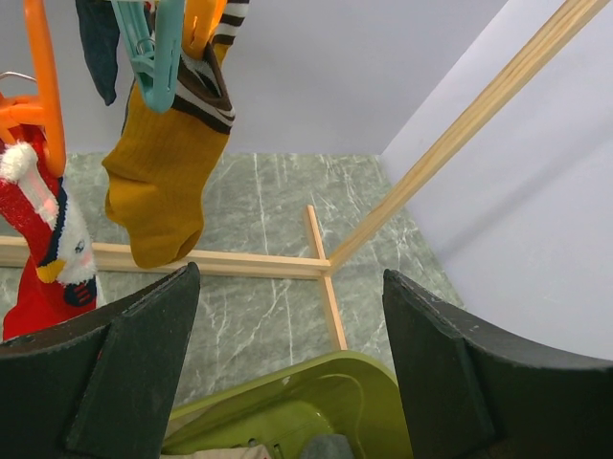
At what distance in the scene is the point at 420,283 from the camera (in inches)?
29.05

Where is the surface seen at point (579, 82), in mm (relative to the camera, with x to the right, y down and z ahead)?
(436, -238, 589)

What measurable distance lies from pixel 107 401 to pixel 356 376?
0.357 meters

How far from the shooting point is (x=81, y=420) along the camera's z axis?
7.2 centimetres

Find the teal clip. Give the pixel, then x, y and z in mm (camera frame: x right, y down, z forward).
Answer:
(153,48), at (-72, -88, 177)

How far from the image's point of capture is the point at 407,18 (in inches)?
24.30

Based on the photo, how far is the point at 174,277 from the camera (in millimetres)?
126

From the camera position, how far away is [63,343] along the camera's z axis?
71mm

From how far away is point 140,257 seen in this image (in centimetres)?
41.1

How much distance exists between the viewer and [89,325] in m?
0.085

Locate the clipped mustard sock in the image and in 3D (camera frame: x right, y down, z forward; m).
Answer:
[163, 182], at (-0.124, -0.043, 0.326)

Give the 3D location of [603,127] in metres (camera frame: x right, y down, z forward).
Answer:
(0.460, -0.161, 0.571)

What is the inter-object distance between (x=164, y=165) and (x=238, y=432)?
12.25 inches

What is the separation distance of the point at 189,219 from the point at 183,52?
183mm

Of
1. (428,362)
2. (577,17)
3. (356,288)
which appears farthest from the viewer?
(356,288)

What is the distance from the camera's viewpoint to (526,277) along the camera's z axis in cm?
68.8

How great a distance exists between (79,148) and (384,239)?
1.842 ft

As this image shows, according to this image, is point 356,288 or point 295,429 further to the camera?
point 356,288

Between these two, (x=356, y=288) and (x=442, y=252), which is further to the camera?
(x=442, y=252)
